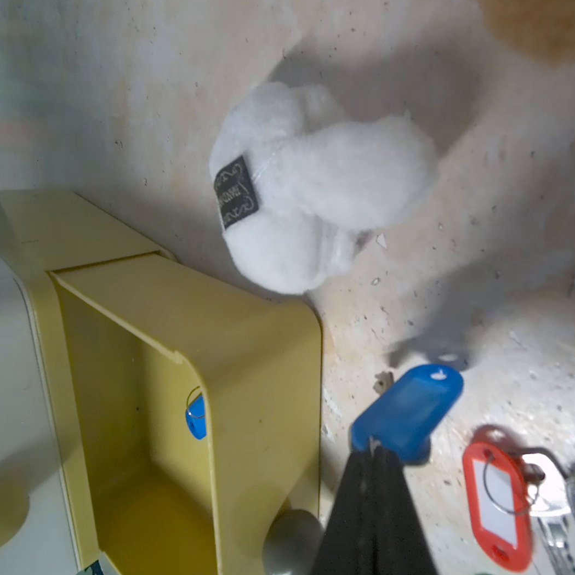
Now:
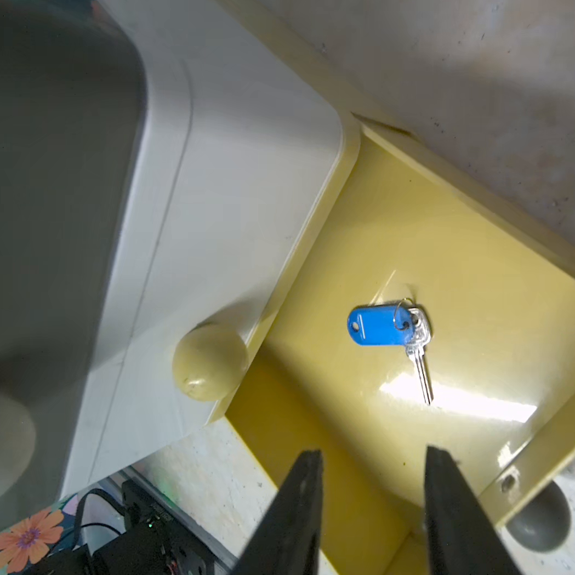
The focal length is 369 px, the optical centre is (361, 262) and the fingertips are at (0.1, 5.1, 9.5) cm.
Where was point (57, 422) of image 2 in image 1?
out of view
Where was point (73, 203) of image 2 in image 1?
out of view
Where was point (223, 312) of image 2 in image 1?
out of view
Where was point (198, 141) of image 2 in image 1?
out of view
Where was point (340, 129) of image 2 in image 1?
[22, 292]
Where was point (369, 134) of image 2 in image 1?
[61, 282]
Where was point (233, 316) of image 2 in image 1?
[13, 467]
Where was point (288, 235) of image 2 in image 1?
[26, 385]
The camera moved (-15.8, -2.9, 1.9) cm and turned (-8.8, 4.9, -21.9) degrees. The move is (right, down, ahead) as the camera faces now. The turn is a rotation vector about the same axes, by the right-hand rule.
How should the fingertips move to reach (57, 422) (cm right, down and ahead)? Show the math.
Match in image 1: out of view, so can't triangulate
Depth by eye ~ 13.0 cm
Right of the camera ~ -10.8 cm
Down from the camera ~ 5.3 cm
From the fingertips = (right, down, depth) - fingertips = (-10.8, 5.3, 13.0) - (0.1, 5.1, 9.5) = (-10.9, 0.2, 3.5) cm
Is that point where the fingertips would close? no
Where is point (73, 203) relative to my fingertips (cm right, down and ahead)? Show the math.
Match in image 1: out of view, so can't triangulate
Depth by eye ~ 8.7 cm
Right of the camera = (x - centre x) * depth / focal length = (73 - 361) * 8.7 / 369 = -6.8 cm
Down from the camera = (y - centre y) * depth / focal length = (203 - 262) * 8.7 / 369 = -1.4 cm
From the fingertips = (right, down, depth) - fingertips = (-6.8, -1.4, 8.7) - (0.1, 5.1, 9.5) = (-6.9, -6.5, -0.8) cm
Is that point where the fingertips would close? no
